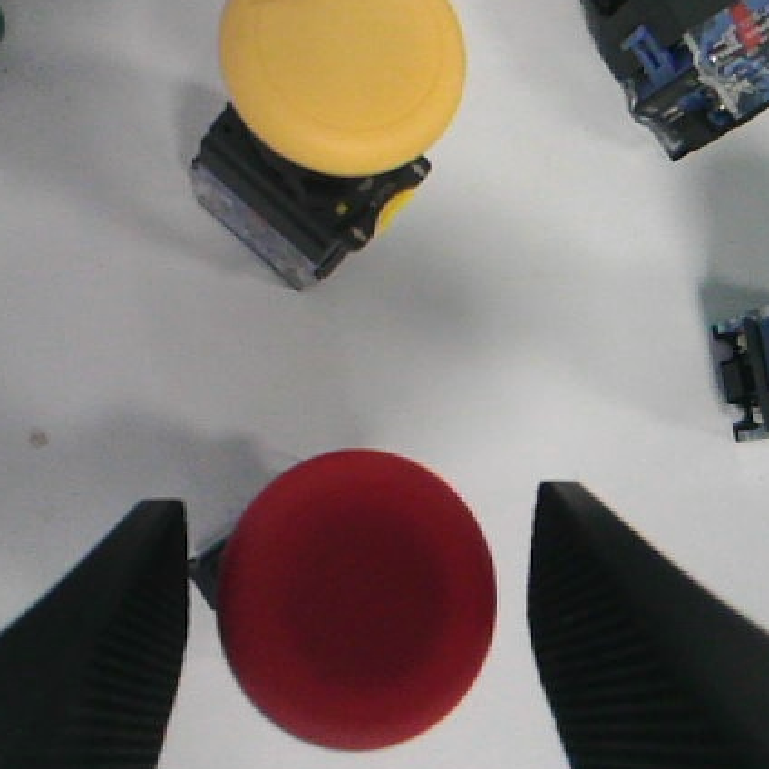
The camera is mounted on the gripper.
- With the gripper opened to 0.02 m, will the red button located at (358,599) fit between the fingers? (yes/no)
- No
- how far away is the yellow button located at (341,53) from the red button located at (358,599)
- Just about 8.1 cm.
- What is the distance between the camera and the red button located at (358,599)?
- Depth: 12.2 cm.
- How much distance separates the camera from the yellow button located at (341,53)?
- Looks like 13.7 cm.
